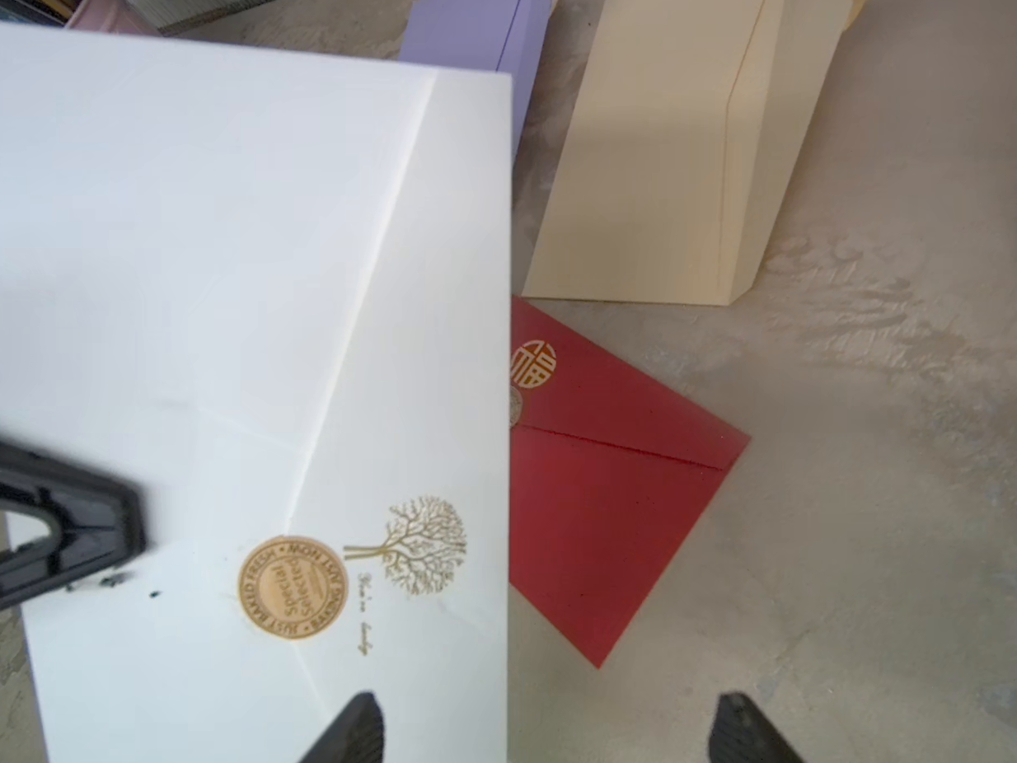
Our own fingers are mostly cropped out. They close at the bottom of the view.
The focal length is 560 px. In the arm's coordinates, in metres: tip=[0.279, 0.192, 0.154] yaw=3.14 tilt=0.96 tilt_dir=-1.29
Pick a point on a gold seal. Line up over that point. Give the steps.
Gold seal: pixel (293, 588)
Going straight down, the gripper lands at: (684, 723)
Gap right in the picture: about -0.079 m
Gap up in the picture: about 0.030 m
Picture right, in the arm's axes = (cos(yaw), sin(yaw)) = (cos(3.14), sin(3.14)) = (-1.000, 0.002)
Picture up, in the arm's axes = (-sin(yaw), cos(yaw)) = (-0.002, -1.000)
Move = gap right * picture right + gap up * picture up = -0.079 * (-1.000, 0.002) + 0.030 * (-0.002, -1.000) = (0.079, -0.030) m
Target = tip + move = (0.279, 0.192) + (0.079, -0.030) = (0.358, 0.162) m
Length of the move = sqrt(0.079^2 + (-0.030)^2) = 0.085 m
Lined up before moving (within 0.02 m)? 0.085 >= 0.02, so no
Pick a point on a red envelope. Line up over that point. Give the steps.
Red envelope: pixel (623, 486)
Going straight down, the gripper lands at: (684, 723)
Gap right in the picture: about -0.017 m
Gap up in the picture: about 0.089 m
Picture right, in the arm's axes = (cos(yaw), sin(yaw)) = (cos(3.14), sin(3.14)) = (-1.000, 0.002)
Picture up, in the arm's axes = (-sin(yaw), cos(yaw)) = (-0.002, -1.000)
Move = gap right * picture right + gap up * picture up = -0.017 * (-1.000, 0.002) + 0.089 * (-0.002, -1.000) = (0.017, -0.089) m
Target = tip + move = (0.279, 0.192) + (0.017, -0.089) = (0.296, 0.103) m
Length of the move = sqrt(0.017^2 + (-0.089)^2) = 0.091 m
Lined up before moving (within 0.02 m)? 0.091 >= 0.02, so no
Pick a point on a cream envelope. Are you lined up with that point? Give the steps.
Cream envelope: pixel (667, 145)
Going straight down, the gripper lands at: (684, 723)
Gap right in the picture: about 0.020 m (measured parallel to the ground, though from here the point appears left of the landing spot)
Gap up in the picture: about 0.265 m
Picture right, in the arm's axes = (cos(yaw), sin(yaw)) = (cos(3.14), sin(3.14)) = (-1.000, 0.002)
Picture up, in the arm's axes = (-sin(yaw), cos(yaw)) = (-0.002, -1.000)
Move = gap right * picture right + gap up * picture up = 0.020 * (-1.000, 0.002) + 0.265 * (-0.002, -1.000) = (-0.021, -0.265) m
Target = tip + move = (0.279, 0.192) + (-0.021, -0.265) = (0.258, -0.073) m
Length of the move = sqrt((-0.021)^2 + (-0.265)^2) = 0.266 m
Lined up (within 0.02 m)? 0.266 >= 0.02, so no
